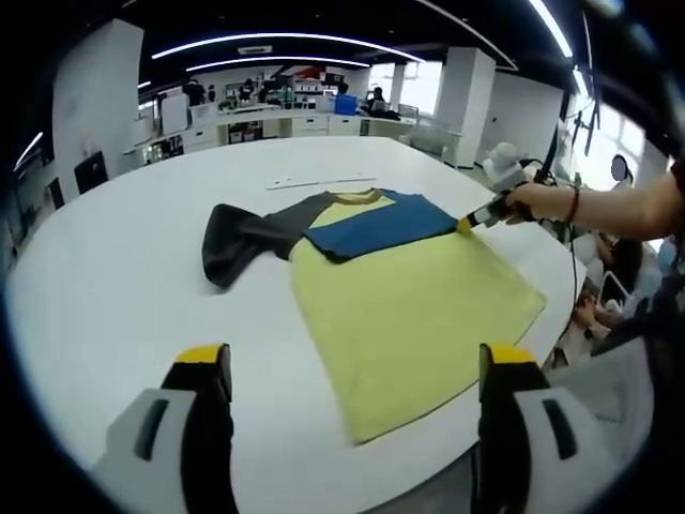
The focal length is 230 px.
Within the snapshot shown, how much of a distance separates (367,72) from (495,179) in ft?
22.75

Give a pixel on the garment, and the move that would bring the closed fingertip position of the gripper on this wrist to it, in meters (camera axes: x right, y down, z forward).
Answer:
(412,305), offset (0.079, 0.016, 0.152)

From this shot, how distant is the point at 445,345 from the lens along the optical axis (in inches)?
9.10

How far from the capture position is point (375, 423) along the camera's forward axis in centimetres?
16.2

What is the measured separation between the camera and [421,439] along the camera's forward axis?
0.487 feet

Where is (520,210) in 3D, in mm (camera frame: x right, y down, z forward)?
(281, -72, 298)

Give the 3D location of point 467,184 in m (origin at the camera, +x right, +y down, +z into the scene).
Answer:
(0.399, -0.239, 0.691)

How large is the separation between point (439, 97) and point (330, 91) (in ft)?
7.95

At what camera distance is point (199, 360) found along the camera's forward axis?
0.07m

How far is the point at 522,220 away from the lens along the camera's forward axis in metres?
0.32

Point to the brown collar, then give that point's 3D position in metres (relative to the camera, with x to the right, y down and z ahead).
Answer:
[351,197], at (-0.003, -0.120, 0.478)

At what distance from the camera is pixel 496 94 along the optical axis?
122.91 inches

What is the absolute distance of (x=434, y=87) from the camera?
3.94 metres

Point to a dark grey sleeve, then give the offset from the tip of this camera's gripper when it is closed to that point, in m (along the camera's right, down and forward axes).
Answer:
(230, 241), offset (-0.182, -0.069, 0.183)

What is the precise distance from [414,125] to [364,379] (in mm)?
3119

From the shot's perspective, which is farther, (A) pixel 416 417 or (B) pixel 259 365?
(B) pixel 259 365

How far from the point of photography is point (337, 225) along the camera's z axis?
38.9cm

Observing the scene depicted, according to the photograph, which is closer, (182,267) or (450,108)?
(182,267)

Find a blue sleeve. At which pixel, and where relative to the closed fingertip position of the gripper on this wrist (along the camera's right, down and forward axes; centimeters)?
[380,225], offset (5.2, -10.1, 28.0)

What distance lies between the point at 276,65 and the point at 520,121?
5.97 m

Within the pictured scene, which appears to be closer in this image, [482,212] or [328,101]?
[482,212]
